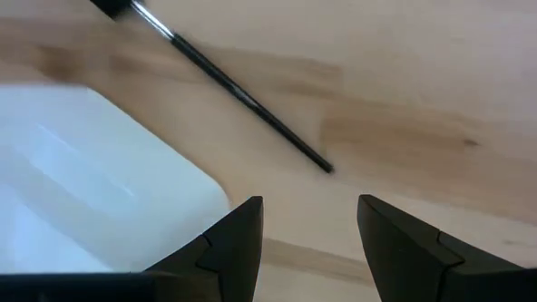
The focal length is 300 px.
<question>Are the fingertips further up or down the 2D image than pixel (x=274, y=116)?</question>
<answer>Down</answer>
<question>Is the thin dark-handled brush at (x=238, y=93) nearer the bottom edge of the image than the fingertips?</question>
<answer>No</answer>
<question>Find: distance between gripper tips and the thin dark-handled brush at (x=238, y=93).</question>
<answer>Roughly 0.075 meters</answer>
